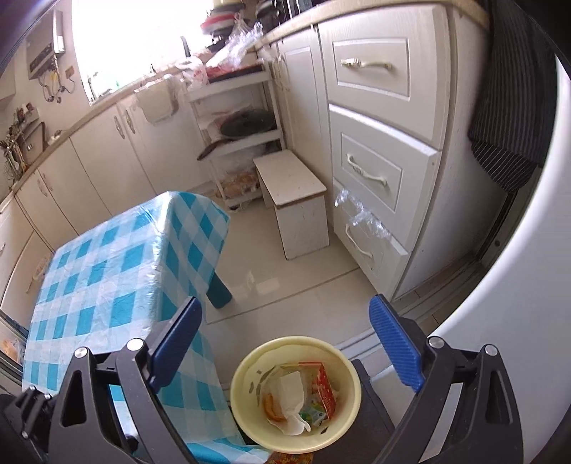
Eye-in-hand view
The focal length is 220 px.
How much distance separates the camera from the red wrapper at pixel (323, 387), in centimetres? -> around 38.6 cm
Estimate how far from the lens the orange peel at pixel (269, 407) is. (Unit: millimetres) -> around 393 mm
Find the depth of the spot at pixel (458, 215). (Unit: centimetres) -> around 36.0 cm
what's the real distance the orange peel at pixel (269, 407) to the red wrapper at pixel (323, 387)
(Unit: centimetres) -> around 13.5 cm
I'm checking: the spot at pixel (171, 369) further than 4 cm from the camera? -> yes
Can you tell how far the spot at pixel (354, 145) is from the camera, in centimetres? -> around 43.2 cm
